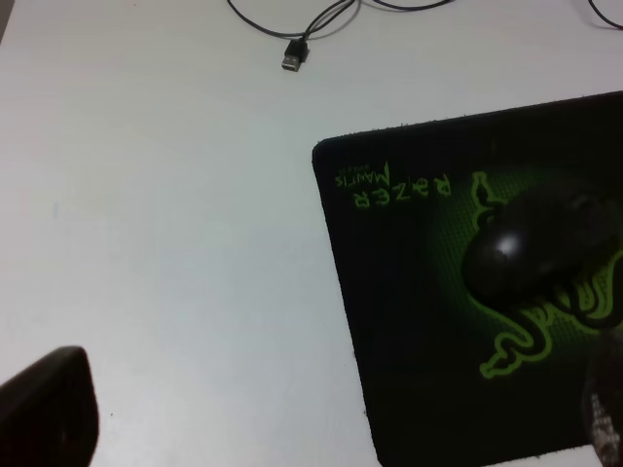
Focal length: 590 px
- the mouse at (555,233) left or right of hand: right
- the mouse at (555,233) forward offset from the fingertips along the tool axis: 24.7 cm
